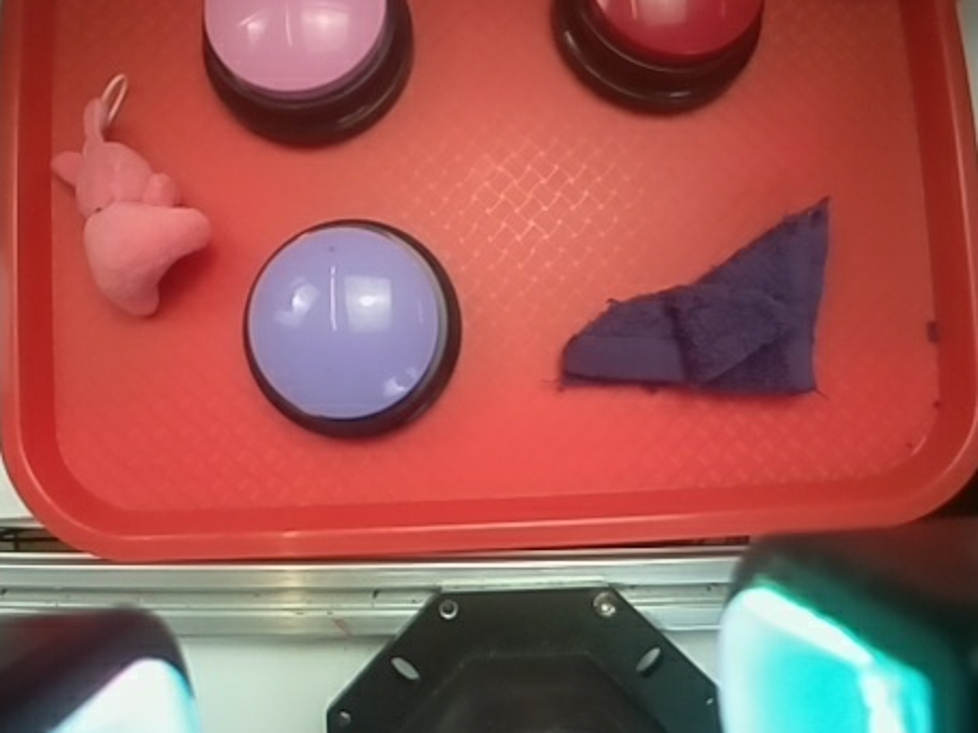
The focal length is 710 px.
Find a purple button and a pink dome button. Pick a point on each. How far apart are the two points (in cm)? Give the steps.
Purple button: at (353, 319), depth ≈ 26.0 cm
Pink dome button: at (299, 16), depth ≈ 26.4 cm
Offset across the image ≈ 11.9 cm
Depth offset = 26.4 − 26.0 = 0.4 cm
Straight-line distance = √(offset across the image² + depth offset²) = √(11.9² + 0.4²) = 11.9 cm
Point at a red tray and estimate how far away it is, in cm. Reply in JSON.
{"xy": [501, 493], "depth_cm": 29.2}
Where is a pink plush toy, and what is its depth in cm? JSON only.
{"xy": [130, 226], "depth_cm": 25.9}
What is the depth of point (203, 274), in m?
0.29
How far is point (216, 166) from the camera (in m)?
0.29
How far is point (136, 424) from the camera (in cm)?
28.9
